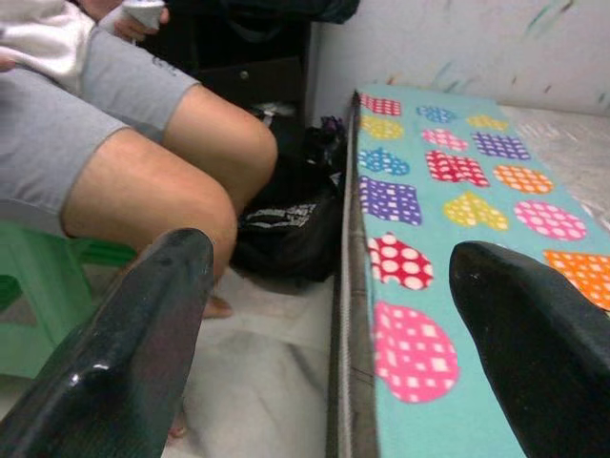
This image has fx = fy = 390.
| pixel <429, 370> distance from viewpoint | 446mm |
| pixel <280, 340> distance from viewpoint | 949mm |
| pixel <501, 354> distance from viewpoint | 79mm |
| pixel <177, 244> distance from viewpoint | 86mm |
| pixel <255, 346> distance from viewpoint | 928mm |
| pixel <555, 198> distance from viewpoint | 811mm |
